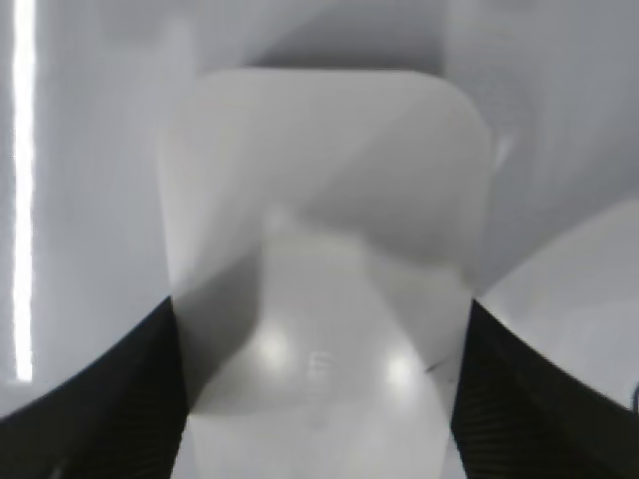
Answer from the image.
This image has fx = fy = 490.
(1) Depth reading at pixel (x=343, y=308)? [centimeters]
Solution: around 9.7 centimeters
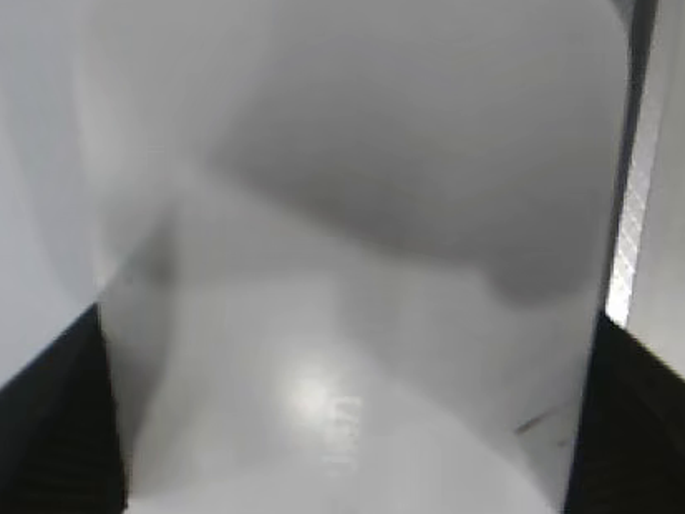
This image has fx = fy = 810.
(2) Depth reading at pixel (x=257, y=443)? [centimeters]
Solution: around 10.7 centimeters
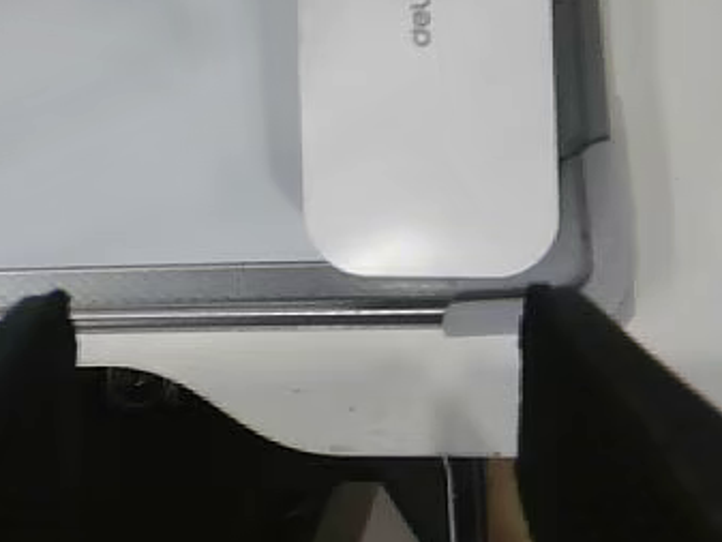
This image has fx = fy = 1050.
(3) Depth reading at pixel (x=564, y=457)? [centimeters]
Solution: around 11.0 centimeters
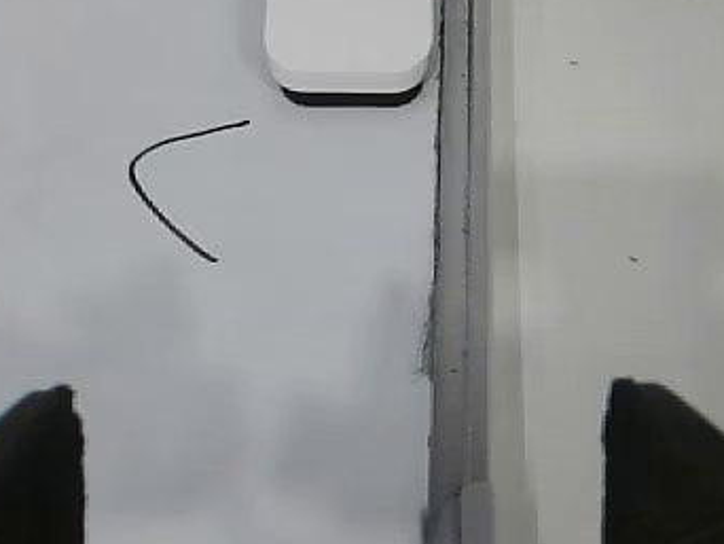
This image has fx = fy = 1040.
(4) Depth reading at pixel (x=490, y=193)? [centimeters]
Solution: around 38.0 centimeters
